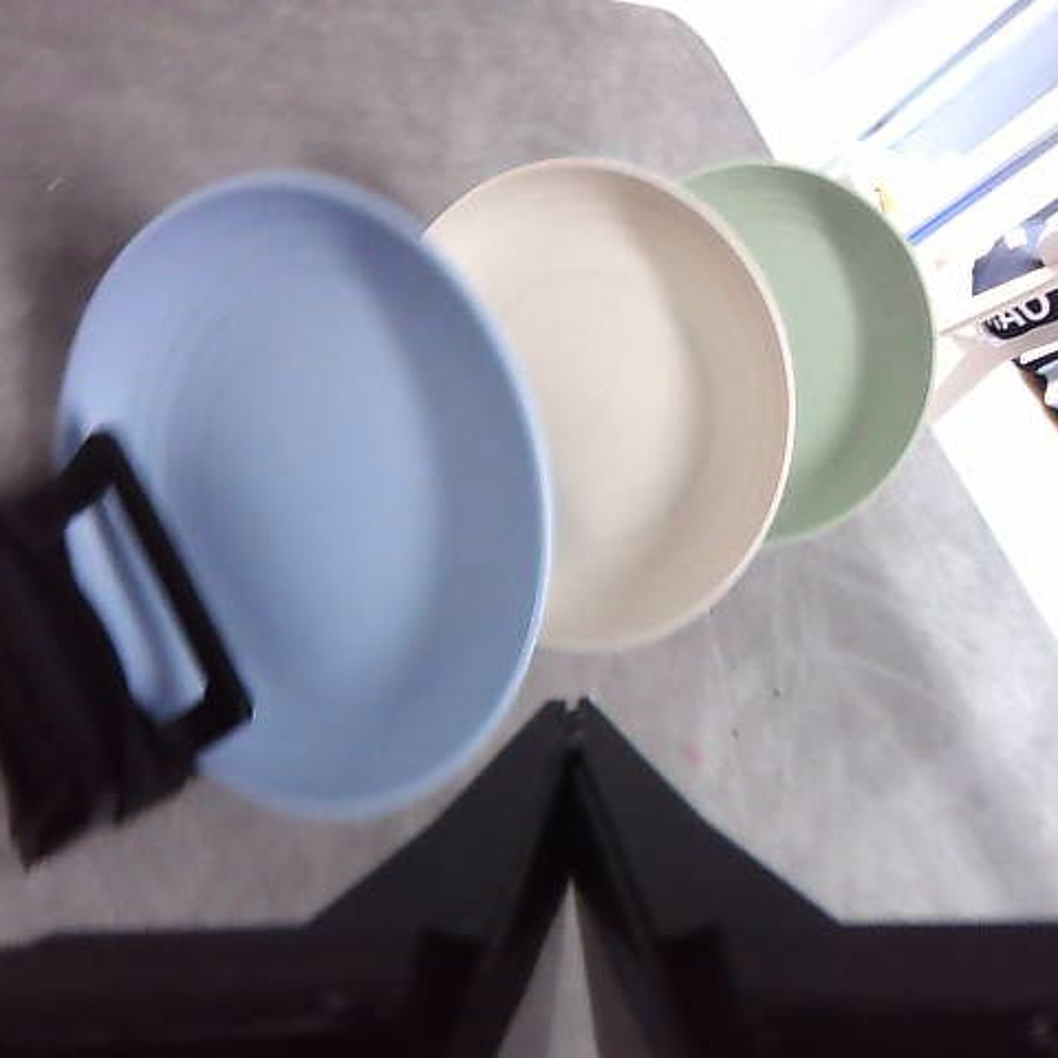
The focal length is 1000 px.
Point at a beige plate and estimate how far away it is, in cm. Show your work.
Position in the image: (673, 441)
Edges: (572, 159), (699, 613)
Span in pixels = sqrt((699 - 572)**2 + (613 - 159)**2) = 471 px
Physical span ~ 18.8 cm
Depth = focal length * physical span / span in pixels = 1000 * 18.8 / 471 = 39.9 cm
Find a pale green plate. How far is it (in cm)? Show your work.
Position in the image: (849, 331)
Edges: (788, 166), (868, 494)
Span in pixels = sqrt((868 - 788)**2 + (494 - 166)**2) = 338 px
Physical span ~ 16.5 cm
Depth = focal length * physical span / span in pixels = 1000 * 16.5 / 338 = 48.8 cm
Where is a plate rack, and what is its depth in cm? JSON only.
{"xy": [47, 649], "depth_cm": 33.6}
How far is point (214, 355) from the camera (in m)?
0.35
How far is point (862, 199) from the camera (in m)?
0.49
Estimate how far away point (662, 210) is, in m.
0.40
